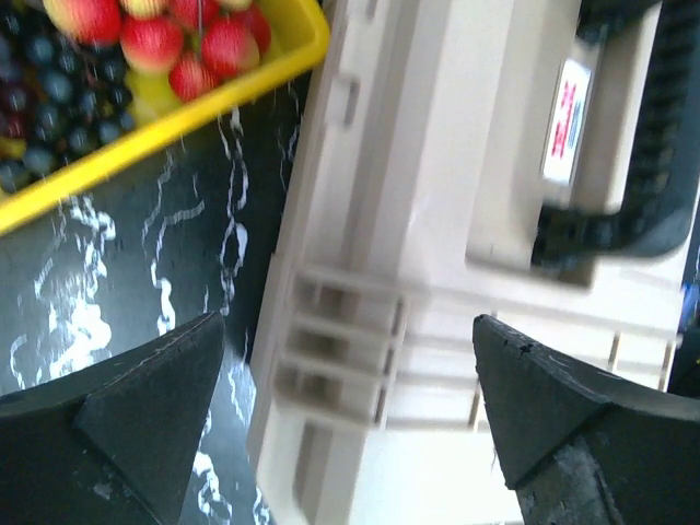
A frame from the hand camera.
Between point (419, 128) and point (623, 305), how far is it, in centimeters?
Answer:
Between point (623, 305) and point (419, 128), the distance is 14.9 centimeters.
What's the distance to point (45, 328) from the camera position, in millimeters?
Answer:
The z-distance from the camera to point (45, 328) is 307 millimeters.
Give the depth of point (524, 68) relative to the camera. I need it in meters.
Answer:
From the viewpoint of this photo, point (524, 68) is 0.201 meters away.
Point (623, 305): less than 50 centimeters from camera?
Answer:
Yes.
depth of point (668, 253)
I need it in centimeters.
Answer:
Seen from the camera, point (668, 253) lies at a depth of 16.4 centimeters.
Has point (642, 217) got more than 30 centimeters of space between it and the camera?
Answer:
No.
